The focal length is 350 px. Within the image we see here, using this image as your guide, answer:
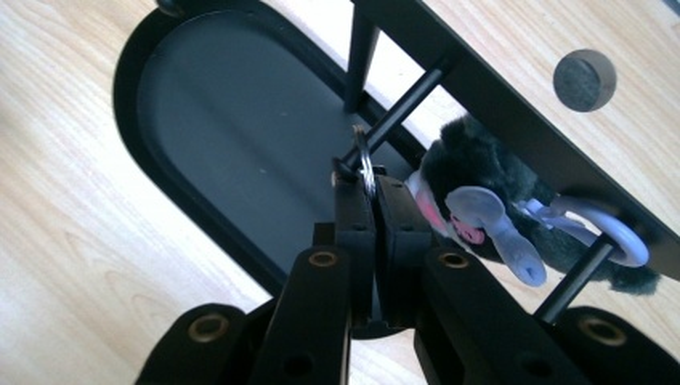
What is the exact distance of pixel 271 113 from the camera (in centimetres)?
27.6

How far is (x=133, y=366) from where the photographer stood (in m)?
0.29

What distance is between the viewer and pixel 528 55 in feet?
0.90

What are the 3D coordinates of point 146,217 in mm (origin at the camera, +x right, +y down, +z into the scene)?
(-157, 20, 283)

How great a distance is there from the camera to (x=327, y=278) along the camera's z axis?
6.7 centimetres

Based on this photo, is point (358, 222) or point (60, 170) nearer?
point (358, 222)

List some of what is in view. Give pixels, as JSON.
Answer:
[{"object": "keyring", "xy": [366, 164]}]

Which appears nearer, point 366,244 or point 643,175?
point 366,244

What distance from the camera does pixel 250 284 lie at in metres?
0.28

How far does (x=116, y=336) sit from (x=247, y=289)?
0.12 m

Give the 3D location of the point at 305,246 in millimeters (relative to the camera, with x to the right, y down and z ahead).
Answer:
(-27, 43, 279)

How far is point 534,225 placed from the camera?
14.8 cm

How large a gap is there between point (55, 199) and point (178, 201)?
103 mm

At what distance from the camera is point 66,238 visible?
0.28 metres

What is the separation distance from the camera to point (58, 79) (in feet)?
0.92

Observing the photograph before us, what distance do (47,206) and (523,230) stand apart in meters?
0.35

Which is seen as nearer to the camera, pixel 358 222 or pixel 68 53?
pixel 358 222

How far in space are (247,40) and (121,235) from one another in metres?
0.19
